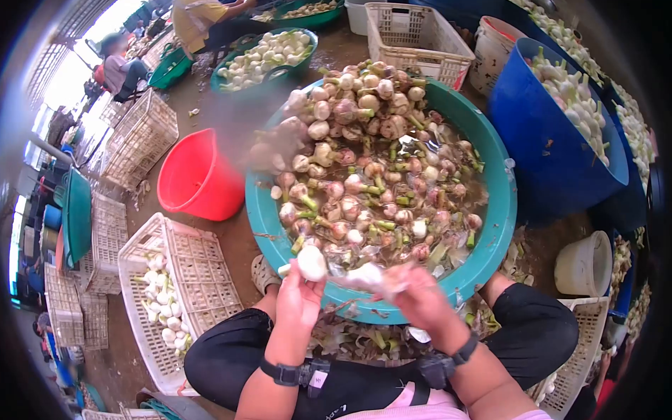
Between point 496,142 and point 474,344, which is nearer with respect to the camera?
point 474,344

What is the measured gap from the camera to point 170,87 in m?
1.205

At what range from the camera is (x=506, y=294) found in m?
0.349

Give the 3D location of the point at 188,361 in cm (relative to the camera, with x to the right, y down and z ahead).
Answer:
(-25.8, 26.6, 24.4)

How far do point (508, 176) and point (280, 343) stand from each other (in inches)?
26.34

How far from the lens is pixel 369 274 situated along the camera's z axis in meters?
0.275

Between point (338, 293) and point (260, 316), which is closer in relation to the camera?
point (260, 316)

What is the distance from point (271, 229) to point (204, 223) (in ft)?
1.456

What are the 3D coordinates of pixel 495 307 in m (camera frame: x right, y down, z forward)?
(0.380, 0.230, 0.375)

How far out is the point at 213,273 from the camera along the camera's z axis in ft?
2.001

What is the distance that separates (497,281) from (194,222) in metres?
1.072

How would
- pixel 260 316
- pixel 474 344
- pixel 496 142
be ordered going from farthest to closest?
pixel 496 142, pixel 260 316, pixel 474 344

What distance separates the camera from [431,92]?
61.7 cm

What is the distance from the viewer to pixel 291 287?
1.057ft

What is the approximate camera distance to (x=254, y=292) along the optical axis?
69.8cm

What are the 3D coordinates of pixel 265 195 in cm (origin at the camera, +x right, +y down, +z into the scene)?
(-19.1, -3.9, 56.7)

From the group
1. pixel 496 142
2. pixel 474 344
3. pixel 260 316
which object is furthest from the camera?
pixel 496 142

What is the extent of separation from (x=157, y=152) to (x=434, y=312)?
1.431 m

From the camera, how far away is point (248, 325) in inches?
15.70

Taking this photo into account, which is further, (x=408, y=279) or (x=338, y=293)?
(x=338, y=293)

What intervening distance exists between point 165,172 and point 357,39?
48.79 inches

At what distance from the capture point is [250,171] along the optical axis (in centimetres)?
55.6

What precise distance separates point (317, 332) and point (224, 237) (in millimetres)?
483
